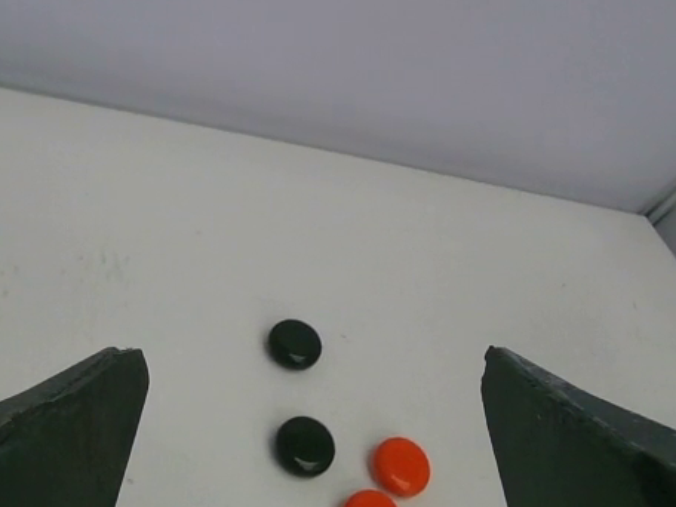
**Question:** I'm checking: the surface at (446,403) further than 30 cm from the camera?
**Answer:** yes

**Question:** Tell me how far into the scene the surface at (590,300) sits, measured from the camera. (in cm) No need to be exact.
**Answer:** 76 cm

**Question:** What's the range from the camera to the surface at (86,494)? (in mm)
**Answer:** 110 mm

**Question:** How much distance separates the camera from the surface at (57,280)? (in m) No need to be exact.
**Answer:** 0.47 m

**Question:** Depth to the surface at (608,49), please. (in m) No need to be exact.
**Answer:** 0.75 m

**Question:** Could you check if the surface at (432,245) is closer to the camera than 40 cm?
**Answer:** no

